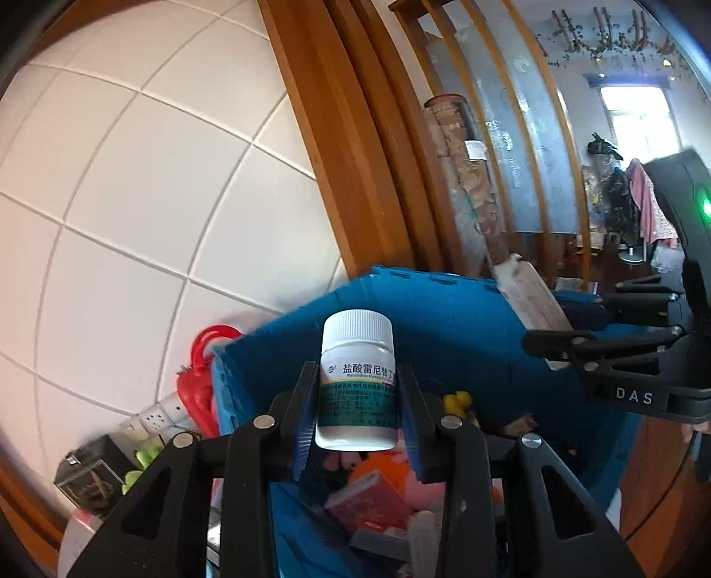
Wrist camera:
**What's nearer the camera in this picture, the spot at (493, 141) or the spot at (396, 236)?
Options: the spot at (493, 141) | the spot at (396, 236)**
the spot at (396, 236)

**Which object has the greater depth, the spot at (261, 353) or the spot at (261, 201)?
Options: the spot at (261, 353) | the spot at (261, 201)**
the spot at (261, 201)

**Which is at less depth: the spot at (394, 423) or the spot at (376, 186)?
Options: the spot at (394, 423) | the spot at (376, 186)**
the spot at (394, 423)

**Camera-to-spot at (513, 142) range?
Options: 80 in | 39 in | 19 in | 9 in**
39 in

**dist the spot at (513, 142) to the spot at (493, 141)?
Options: 7 in | 3 in | 4 in**
4 in

